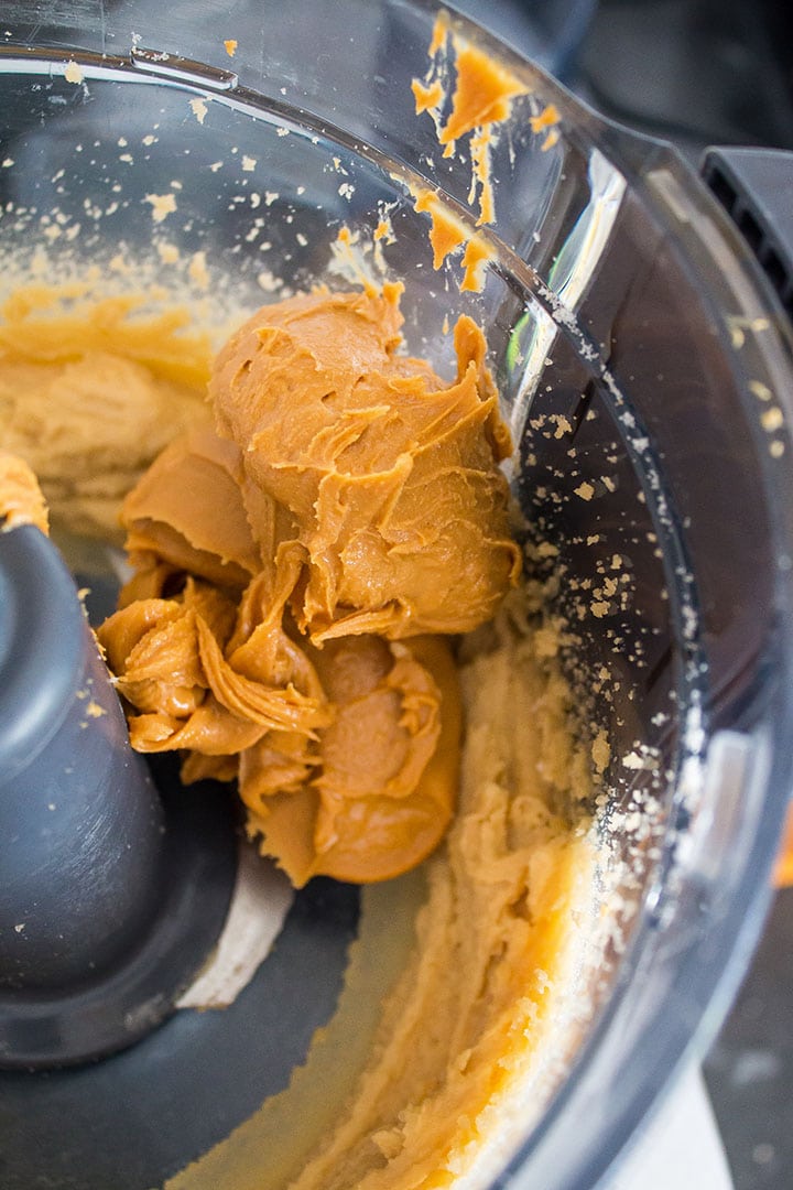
the peanut butter, width
Tell me briefly. Answer: To fit around the peanut butter, the fingers should spread 63 mm.
how long is the peanut butter actually, not in the image
Tell me briefly. Answer: The longest side of the peanut butter is approximately 100 mm.
